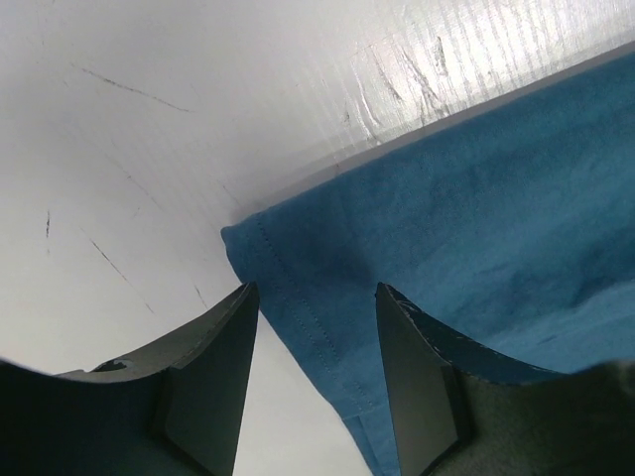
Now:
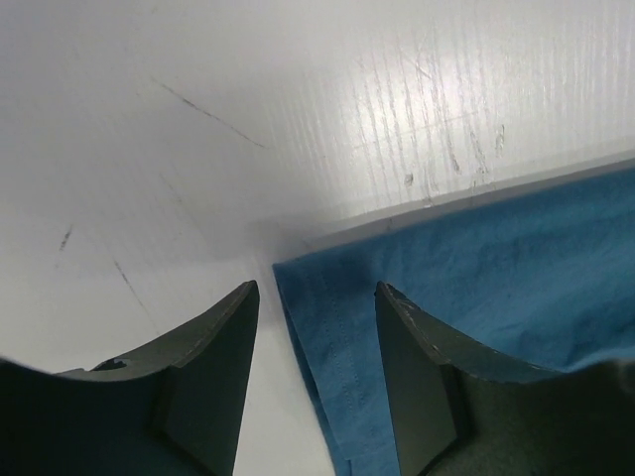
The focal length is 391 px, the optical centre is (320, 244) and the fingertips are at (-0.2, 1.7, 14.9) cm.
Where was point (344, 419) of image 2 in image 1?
[322, 377]
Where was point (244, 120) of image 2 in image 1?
[163, 87]
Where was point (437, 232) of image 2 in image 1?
[376, 171]
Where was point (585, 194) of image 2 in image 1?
[550, 100]
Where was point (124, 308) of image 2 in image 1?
[112, 284]
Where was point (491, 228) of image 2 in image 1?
[439, 158]
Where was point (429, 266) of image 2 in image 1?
[373, 209]
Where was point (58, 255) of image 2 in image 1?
[46, 241]
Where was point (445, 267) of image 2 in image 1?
[393, 208]
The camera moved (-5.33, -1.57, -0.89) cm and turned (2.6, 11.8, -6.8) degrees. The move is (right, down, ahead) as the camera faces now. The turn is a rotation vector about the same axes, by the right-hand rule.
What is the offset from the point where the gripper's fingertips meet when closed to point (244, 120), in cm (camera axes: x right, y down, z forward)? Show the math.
Match in image 1: (163, 87)
Lens distortion: small
Without the rotation = (163, 87) rotated by (-2.6, -11.8, 6.8) degrees = (86, 68)
Disparity in x = 86 − 244 = -158 px
Pixels from centre = 86 − 320 = -234 px
Depth = (focal length × move right − pixels from centre × move ahead) ÷ disparity = (391 × (-5.33) − (-234) × (-0.89)) ÷ (-158) = (-2084.03 − 208.26) ÷ (-158) = -2292.29 ÷ (-158) = 14.5 cm
Right of the camera = (x − centre x) × depth ÷ focal length = (244 − 320) × 14.5 ÷ 391 = -2.8 cm
Down from the camera = (y − centre y) × depth ÷ focal length = (120 − 244) × 14.5 ÷ 391 = -4.6 cm
Offset = (right, down, depth) − fingertips = (-2.8, -4.6, 14.5) − (-0.2, 1.7, 14.9) = (-2.6, -6.3, -0.4) cm
If I closed now, would that point be between the fingertips? no
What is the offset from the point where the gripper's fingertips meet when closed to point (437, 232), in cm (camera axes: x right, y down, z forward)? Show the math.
Match in image 1: (376, 171)
Lens distortion: small
Without the rotation = (376, 171) rotated by (-2.6, -11.8, 6.8) degrees = (302, 192)
Disparity in x = 302 − 437 = -135 px
Pixels from centre = 302 − 320 = -18 px
Depth = (focal length × move right − pixels from centre × move ahead) ÷ disparity = (391 × (-5.33) − (-18) × (-0.89)) ÷ (-135) = (-2084.03 − 16.02) ÷ (-135) = -2100.05 ÷ (-135) = 15.6 cm
Right of the camera = (x − centre x) × depth ÷ focal length = (437 − 320) × 15.6 ÷ 391 = 4.7 cm
Down from the camera = (y − centre y) × depth ÷ focal length = (232 − 244) × 15.6 ÷ 391 = -0.5 cm
Offset = (right, down, depth) − fingertips = (4.7, -0.5, 15.6) − (-0.2, 1.7, 14.9) = (4.9, -2.2, 0.7) cm
If I closed now, would that point be between the fingertips? no
